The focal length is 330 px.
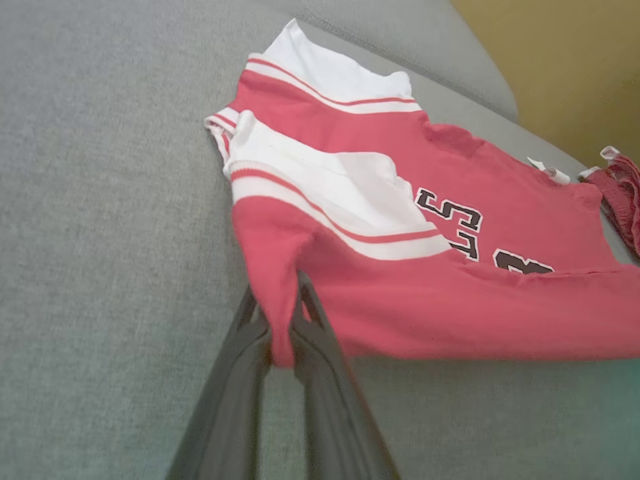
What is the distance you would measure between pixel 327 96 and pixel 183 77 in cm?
11.1

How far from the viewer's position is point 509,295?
0.756 ft

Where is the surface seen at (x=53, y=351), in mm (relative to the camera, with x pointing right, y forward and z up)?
(-105, 112, -44)

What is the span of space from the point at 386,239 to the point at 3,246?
0.189 m

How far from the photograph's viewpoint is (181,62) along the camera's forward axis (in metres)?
0.220

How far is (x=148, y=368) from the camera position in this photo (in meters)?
0.126

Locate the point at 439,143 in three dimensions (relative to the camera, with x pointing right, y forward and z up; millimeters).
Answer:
(108, 314, 88)

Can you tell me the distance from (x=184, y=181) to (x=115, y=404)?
0.113 meters

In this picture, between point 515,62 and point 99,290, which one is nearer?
point 99,290

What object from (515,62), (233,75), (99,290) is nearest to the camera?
(99,290)

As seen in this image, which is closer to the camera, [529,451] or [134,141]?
[134,141]

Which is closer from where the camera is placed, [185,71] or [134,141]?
[134,141]

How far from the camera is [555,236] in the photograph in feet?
1.080

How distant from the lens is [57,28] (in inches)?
7.35

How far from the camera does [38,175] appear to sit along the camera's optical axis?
13.7 cm

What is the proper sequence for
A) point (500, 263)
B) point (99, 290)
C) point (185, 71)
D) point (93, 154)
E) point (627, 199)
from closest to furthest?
1. point (99, 290)
2. point (93, 154)
3. point (185, 71)
4. point (500, 263)
5. point (627, 199)

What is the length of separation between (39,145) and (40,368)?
0.108 m

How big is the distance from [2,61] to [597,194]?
55.4 centimetres

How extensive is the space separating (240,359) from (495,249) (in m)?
0.258

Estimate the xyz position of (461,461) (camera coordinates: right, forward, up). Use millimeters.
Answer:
(77, 180, -122)

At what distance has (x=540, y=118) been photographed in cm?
76.3

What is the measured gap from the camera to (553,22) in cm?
78.4

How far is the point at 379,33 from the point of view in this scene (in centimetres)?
57.5
